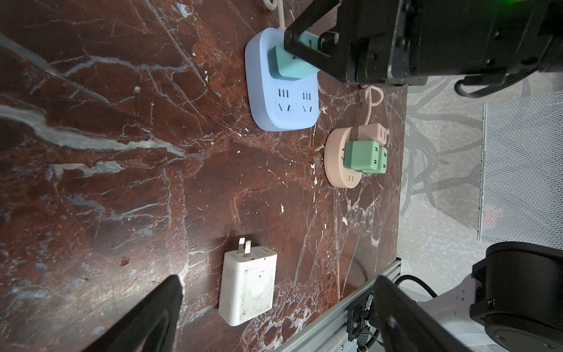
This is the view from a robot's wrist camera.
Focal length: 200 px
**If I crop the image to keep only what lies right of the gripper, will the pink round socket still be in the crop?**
yes

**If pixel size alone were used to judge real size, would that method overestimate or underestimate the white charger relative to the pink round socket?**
overestimate

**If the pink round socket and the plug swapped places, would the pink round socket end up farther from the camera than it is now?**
no

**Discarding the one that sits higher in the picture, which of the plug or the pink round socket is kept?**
the pink round socket

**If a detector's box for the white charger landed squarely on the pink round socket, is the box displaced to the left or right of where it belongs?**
right

